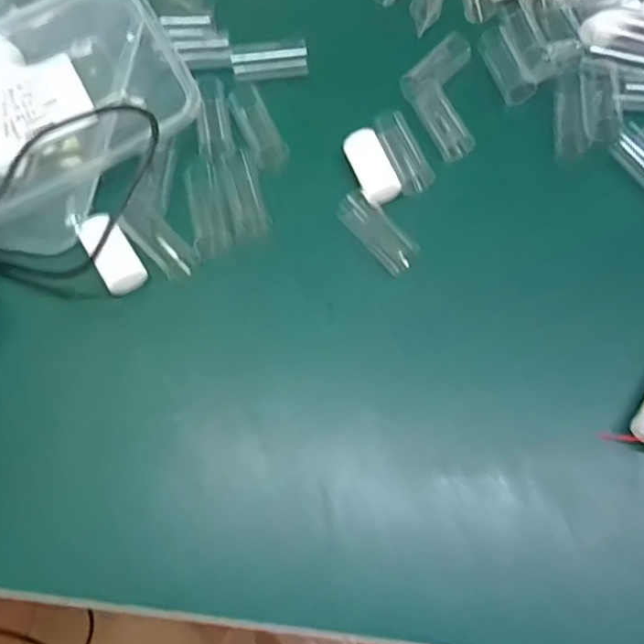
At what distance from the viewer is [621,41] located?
1.230 feet

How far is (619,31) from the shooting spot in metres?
0.374

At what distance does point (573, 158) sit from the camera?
36.2cm

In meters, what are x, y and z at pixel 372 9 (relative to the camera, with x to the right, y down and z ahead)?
(0.036, -0.218, 0.411)

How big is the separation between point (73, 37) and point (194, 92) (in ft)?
0.288

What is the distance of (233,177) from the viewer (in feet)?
1.156

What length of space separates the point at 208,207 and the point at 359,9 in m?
0.191

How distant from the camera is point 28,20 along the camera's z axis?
38.8 cm

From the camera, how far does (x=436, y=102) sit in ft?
1.204

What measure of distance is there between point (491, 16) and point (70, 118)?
280 mm

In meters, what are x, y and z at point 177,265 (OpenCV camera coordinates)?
(-0.078, -0.031, 0.333)

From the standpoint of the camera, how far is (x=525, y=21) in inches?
15.32

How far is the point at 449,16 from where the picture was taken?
40.0 centimetres

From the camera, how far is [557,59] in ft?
1.256

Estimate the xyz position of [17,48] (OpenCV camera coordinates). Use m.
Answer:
(-0.187, -0.171, 0.380)

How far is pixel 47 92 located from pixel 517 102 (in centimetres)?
28.6

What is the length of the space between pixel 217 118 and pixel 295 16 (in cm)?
11.5

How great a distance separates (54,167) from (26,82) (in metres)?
0.056
